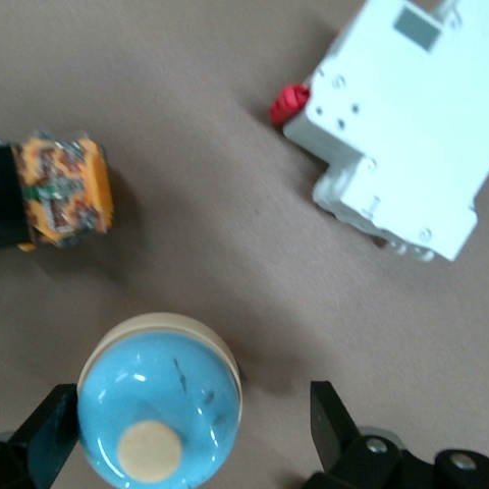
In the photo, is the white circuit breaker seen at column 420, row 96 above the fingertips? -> yes
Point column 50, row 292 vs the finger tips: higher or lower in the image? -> higher
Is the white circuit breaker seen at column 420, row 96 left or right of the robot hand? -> right
